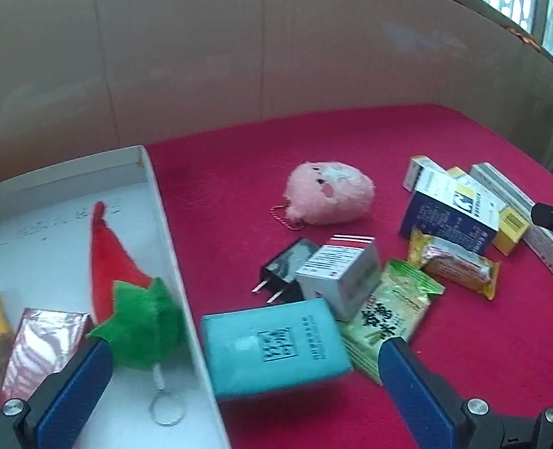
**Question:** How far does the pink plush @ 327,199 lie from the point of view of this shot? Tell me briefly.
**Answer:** It's about 245 mm away.

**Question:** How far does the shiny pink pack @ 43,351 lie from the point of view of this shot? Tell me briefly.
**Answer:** It's about 133 mm away.

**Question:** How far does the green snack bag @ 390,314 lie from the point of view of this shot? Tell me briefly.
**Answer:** It's about 193 mm away.

